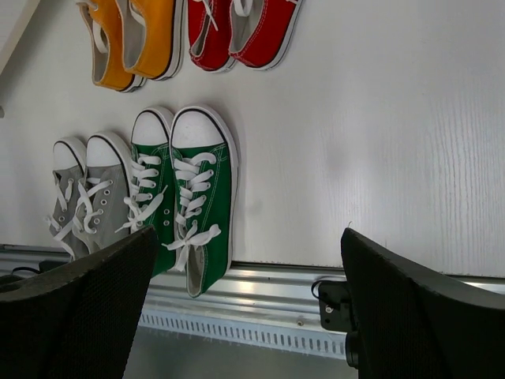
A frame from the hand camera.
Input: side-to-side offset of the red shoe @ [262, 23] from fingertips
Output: right 11 millimeters
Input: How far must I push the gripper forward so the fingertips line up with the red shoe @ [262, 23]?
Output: 273 millimeters
